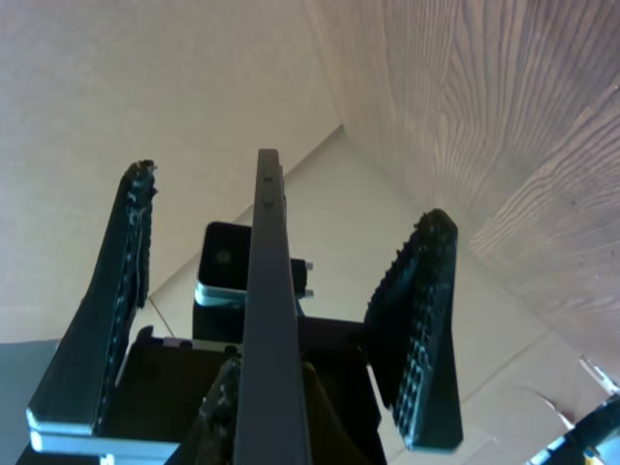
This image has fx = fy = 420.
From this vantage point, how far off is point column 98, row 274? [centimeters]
About 11.6 centimeters.
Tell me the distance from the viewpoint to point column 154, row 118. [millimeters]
It's 553 millimeters away.
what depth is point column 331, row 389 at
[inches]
7.0 inches.
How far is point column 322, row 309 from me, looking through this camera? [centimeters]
It's roughly 99.3 centimeters from the lens.
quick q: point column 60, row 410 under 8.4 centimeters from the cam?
no
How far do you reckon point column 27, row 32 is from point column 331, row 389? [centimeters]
It comes to 41.1 centimeters.
